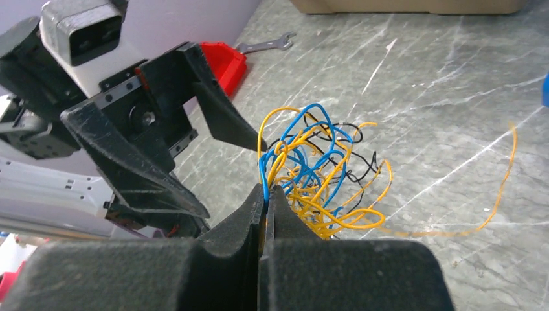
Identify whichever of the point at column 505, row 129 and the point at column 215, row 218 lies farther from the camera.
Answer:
It's the point at column 215, row 218.
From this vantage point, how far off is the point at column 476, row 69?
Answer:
32.7 cm, roughly.
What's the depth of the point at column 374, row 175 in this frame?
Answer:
35.8 cm, roughly.
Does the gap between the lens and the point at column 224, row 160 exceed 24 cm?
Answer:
yes
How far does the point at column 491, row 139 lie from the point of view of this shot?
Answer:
Somewhere near 28.8 cm.
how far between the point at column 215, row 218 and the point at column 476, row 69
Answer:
About 46.7 cm apart.
